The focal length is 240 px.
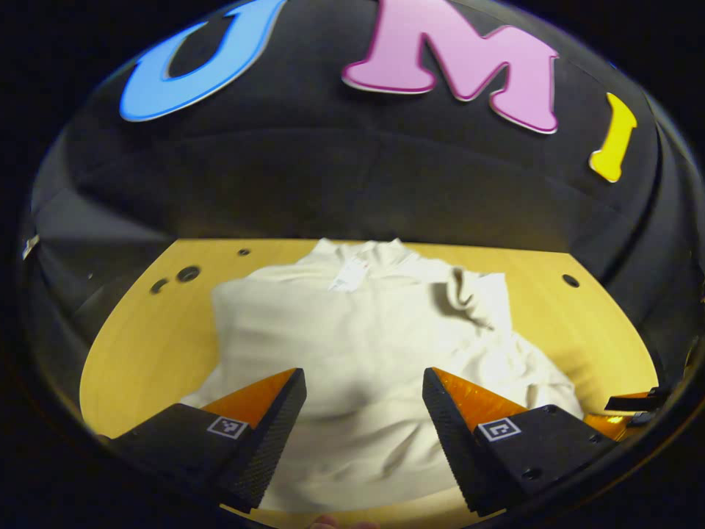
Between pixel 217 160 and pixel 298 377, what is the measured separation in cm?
36.6

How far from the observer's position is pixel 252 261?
1.381 feet

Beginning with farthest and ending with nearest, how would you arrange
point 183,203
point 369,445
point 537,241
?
point 537,241
point 183,203
point 369,445

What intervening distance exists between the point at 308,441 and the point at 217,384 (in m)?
0.125

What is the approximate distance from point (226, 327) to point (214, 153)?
29.2 centimetres

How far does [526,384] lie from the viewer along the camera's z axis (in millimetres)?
191

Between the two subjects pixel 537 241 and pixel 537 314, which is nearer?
pixel 537 314

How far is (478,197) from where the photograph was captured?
0.345 m

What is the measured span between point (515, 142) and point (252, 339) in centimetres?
47.3

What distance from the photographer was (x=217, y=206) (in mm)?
377

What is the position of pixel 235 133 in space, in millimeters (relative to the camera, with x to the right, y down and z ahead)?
(-174, -218, 263)

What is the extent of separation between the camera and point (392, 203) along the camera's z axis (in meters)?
0.374

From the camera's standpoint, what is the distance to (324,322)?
0.977 ft

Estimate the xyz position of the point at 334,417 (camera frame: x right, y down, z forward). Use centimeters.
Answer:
(-2.1, 17.4, 18.9)

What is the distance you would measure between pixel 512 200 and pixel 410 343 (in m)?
0.332

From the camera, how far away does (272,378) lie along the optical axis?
0.378 feet

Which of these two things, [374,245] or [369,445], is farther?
[374,245]

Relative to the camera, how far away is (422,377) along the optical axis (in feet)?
0.761

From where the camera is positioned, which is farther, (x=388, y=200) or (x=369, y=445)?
(x=388, y=200)

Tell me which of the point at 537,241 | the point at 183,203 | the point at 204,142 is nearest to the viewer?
the point at 204,142

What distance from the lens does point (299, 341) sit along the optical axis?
26.3 centimetres

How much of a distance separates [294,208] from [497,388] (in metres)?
0.429

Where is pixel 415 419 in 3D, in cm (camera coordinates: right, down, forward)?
(6.2, 18.0, 18.6)
